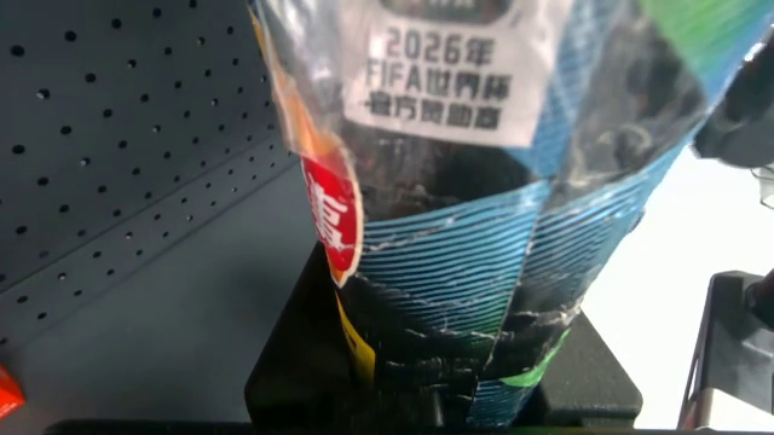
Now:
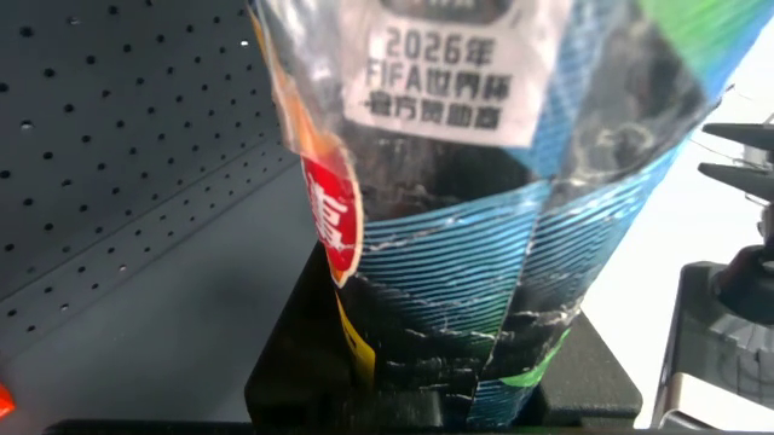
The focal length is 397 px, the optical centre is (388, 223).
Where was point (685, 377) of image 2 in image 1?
[715, 393]
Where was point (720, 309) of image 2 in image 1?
[754, 323]
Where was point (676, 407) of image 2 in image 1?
[706, 424]
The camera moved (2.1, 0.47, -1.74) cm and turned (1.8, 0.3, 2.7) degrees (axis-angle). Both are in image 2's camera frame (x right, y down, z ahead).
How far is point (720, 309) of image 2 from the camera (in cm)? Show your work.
Same point in image 1: (754, 323)
Lens distortion: small
With the camera's turn undone = (754, 323) rotated by (-1.8, -0.3, -2.7) degrees = (758, 318)
Parallax in x = 758 - 720 = 38 px
Pixels from centre = 758 - 388 = 370 px
Depth = (focal length * move right - pixels from centre * move ahead) / parallax = (397 * 2.1 - 370 * (-1.74)) / 38 = (833.7 - (-643.8)) / 38 = 1477.5 / 38 = 38.9 cm
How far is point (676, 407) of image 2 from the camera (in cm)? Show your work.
Same point in image 1: (706, 424)
Lens distortion: small
With the camera's turn undone = (706, 424) rotated by (-1.8, -0.3, -2.7) degrees = (717, 424)
Parallax in x = 717 - 676 = 41 px
Pixels from centre = 717 - 388 = 329 px
Depth = (focal length * move right - pixels from centre * move ahead) / parallax = (397 * 2.1 - 329 * (-1.74)) / 41 = (833.7 - (-572.46)) / 41 = 1406.16 / 41 = 34.3 cm
